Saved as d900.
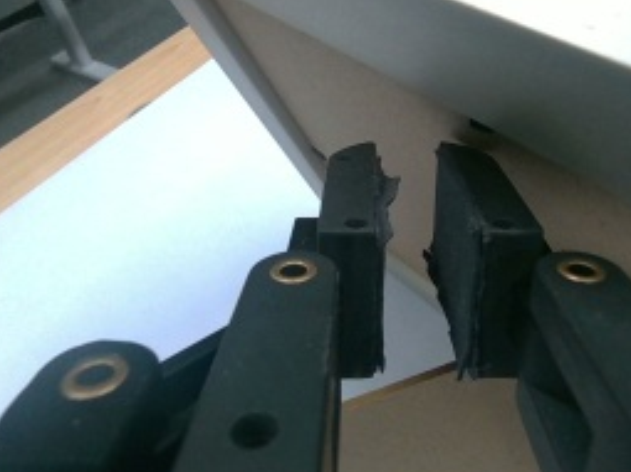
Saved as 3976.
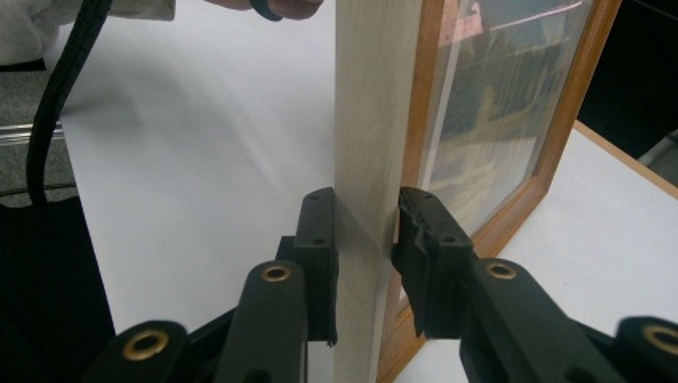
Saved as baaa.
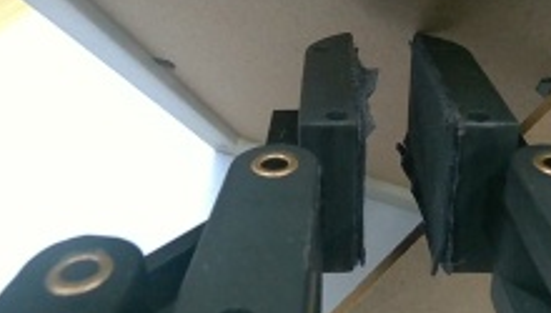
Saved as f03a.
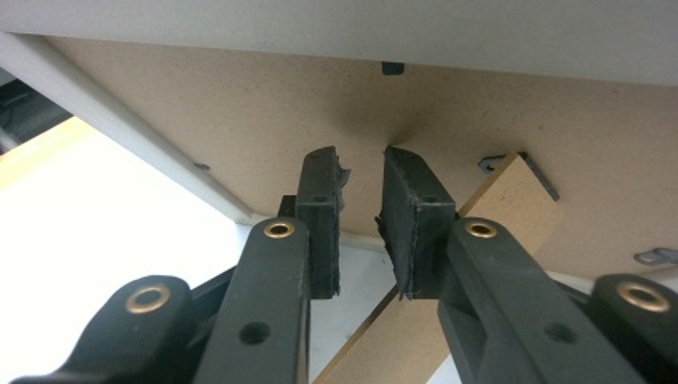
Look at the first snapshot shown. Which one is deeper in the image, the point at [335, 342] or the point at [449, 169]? The point at [449, 169], it's more distant.
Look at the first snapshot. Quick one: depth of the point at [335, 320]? 7.0 centimetres from the camera.
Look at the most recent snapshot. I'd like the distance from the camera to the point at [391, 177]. I'd say 10.7 centimetres.
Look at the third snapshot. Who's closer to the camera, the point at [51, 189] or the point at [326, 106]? It looks like the point at [326, 106] is nearer.
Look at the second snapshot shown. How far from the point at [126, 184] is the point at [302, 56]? They're about 23.1 centimetres apart.
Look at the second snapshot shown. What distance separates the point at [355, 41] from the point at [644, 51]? About 182.7 centimetres, straight-line.
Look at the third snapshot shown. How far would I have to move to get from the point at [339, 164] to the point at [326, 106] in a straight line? About 1.0 centimetres apart.
